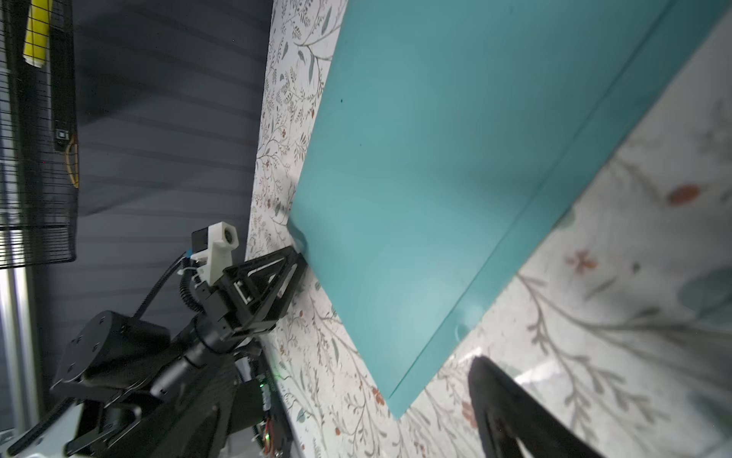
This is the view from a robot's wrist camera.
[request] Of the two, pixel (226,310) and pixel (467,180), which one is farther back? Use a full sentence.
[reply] Seen from the camera, of pixel (226,310) and pixel (467,180) the further one is pixel (226,310).
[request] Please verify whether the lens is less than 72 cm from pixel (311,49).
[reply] yes
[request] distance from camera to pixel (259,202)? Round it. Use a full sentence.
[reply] From where the picture was taken, pixel (259,202) is about 54 cm away.
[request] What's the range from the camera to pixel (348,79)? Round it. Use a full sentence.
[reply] The distance from the camera to pixel (348,79) is 27 cm.
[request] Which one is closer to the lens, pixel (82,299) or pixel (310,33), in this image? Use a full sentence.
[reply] Between pixel (82,299) and pixel (310,33), the lens is nearest to pixel (310,33).
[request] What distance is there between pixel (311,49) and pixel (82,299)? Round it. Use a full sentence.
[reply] The distance from pixel (311,49) to pixel (82,299) is 63 cm.
